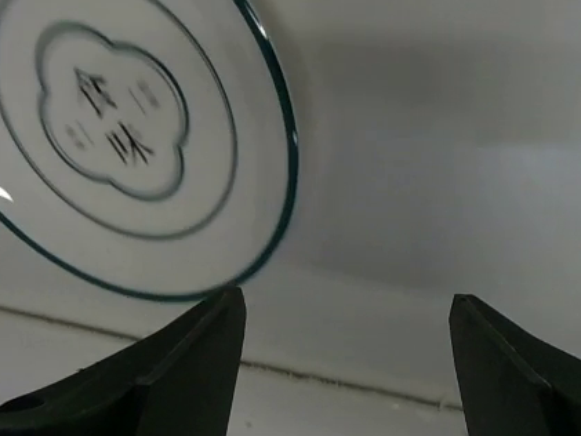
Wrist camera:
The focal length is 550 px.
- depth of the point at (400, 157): 20.2 centimeters
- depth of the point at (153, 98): 23.1 centimeters
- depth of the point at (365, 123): 20.1 centimeters
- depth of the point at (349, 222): 22.5 centimeters
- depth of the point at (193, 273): 27.4 centimeters
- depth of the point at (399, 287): 23.2 centimeters
